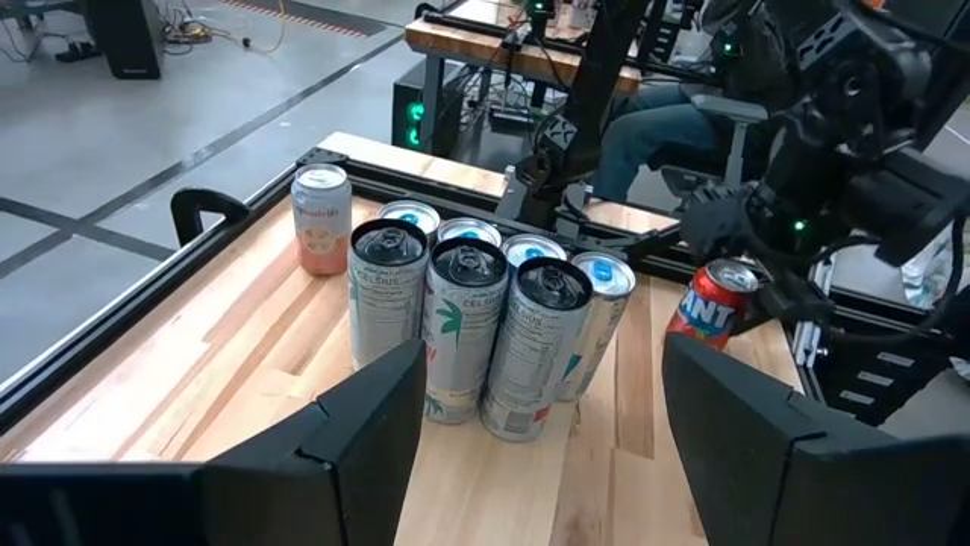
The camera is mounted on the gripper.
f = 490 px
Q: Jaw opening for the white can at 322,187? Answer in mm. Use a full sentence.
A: The white can at 322,187 measures 61 mm across.
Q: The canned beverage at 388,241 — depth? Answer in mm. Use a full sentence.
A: The range from the camera to the canned beverage at 388,241 is 348 mm.
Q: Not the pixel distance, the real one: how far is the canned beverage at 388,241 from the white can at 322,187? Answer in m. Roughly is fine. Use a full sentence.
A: The estimated distance from the white can at 322,187 to the canned beverage at 388,241 is 0.22 m.
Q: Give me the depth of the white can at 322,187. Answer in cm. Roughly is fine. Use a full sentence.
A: Looking through the camera, the white can at 322,187 is about 53 cm away.
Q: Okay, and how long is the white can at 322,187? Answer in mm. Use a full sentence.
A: In real life, the white can at 322,187 is about 129 mm long.
